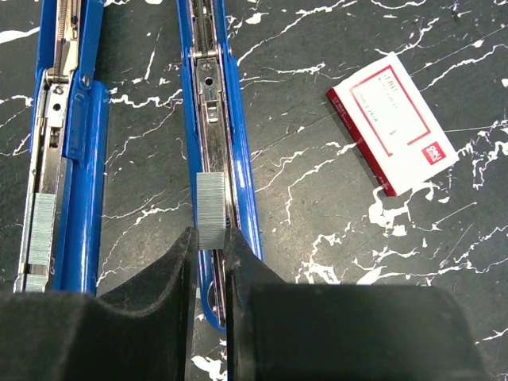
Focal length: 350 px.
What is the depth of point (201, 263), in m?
0.185
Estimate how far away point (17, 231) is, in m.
0.198
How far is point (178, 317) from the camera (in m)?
0.081
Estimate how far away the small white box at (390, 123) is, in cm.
18.6
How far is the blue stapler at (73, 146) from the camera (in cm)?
17.5
